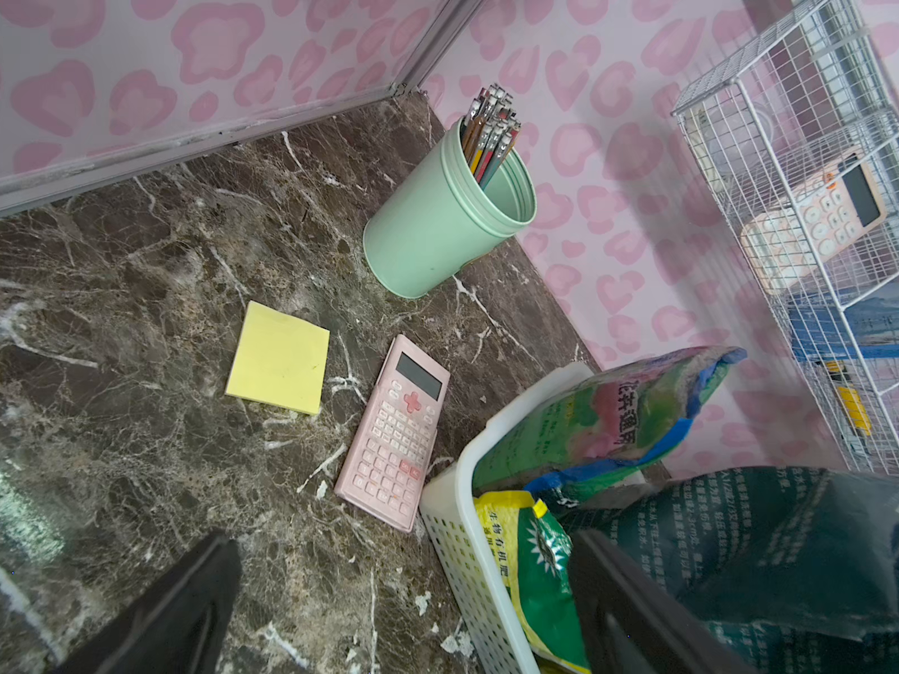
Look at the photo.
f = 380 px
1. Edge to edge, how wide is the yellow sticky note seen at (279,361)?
7.3 cm.
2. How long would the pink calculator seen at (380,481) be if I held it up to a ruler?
15.8 cm.
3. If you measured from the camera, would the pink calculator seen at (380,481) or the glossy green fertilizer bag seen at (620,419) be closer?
The glossy green fertilizer bag.
